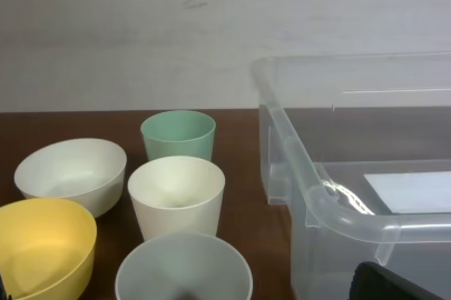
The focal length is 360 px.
Is the green cup located at (177, 131) on the gripper's line, within 4cm?
Answer: No
Is 10cm more than the distance from the fingertips to the bowl located at (31, 238)?
Answer: No
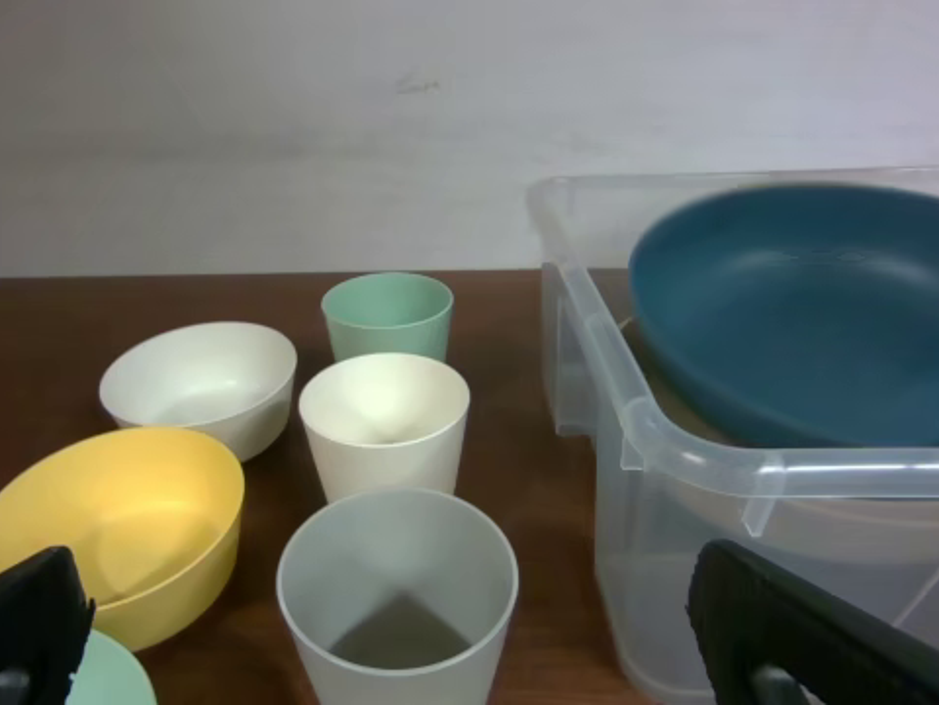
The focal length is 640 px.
Is the green cup located at (390, 306) on the gripper's line, within 3cm?
Answer: No
Is 42cm more than the distance from the fingertips to the bowl located at (130, 498)?
Answer: Yes
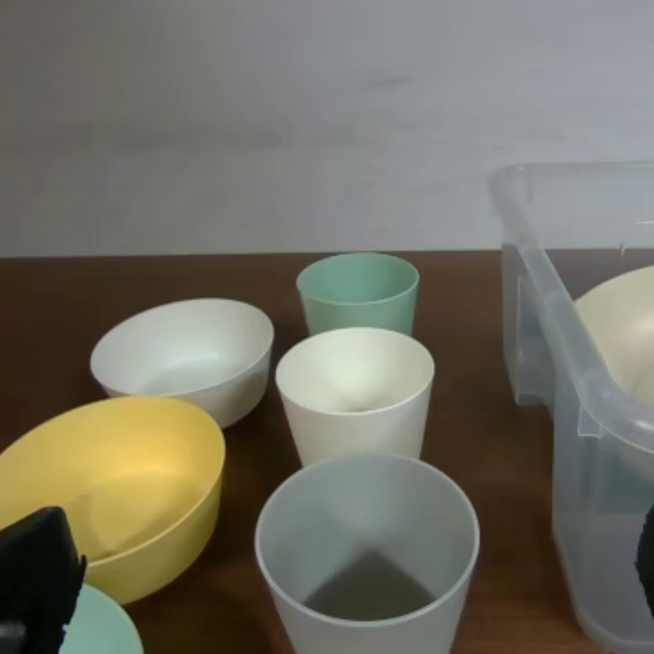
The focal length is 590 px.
Is 10cm more than the distance from the fingertips to the container located at (600, 218)?
Answer: No
